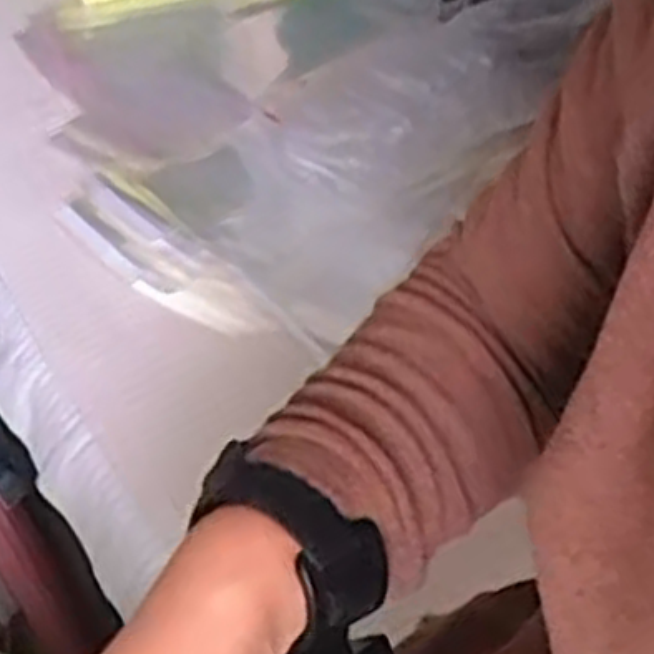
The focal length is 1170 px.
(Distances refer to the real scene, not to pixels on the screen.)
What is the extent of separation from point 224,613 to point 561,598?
0.305ft

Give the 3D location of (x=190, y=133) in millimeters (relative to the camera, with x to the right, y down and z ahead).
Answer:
(-125, -176, 1055)

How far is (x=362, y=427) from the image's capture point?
0.396 metres

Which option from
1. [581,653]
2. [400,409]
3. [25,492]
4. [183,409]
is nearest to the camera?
[581,653]

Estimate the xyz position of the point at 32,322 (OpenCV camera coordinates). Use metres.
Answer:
(-0.211, -0.003, 0.824)

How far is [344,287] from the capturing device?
2.795ft

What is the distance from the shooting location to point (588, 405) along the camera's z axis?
0.314 meters

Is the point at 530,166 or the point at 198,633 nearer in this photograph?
the point at 198,633

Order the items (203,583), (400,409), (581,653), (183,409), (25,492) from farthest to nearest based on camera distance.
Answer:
(25,492)
(183,409)
(400,409)
(203,583)
(581,653)

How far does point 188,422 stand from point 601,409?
50.1 cm

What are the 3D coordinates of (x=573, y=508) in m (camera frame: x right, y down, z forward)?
(0.065, 0.048, 0.315)

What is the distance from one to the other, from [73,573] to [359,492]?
21.19 inches

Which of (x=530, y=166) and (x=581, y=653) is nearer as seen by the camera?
(x=581, y=653)

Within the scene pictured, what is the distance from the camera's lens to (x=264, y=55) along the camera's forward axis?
116.0cm

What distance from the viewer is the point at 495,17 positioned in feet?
3.055

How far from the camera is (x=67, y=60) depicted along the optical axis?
105.2cm

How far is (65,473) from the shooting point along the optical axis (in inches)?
30.15

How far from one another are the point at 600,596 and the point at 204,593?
0.360 ft

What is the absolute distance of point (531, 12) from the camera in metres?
0.926

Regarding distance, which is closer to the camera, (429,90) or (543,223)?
(543,223)

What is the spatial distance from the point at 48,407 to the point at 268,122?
0.275 m

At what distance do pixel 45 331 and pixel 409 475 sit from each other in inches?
18.93

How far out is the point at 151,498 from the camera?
29.27 inches
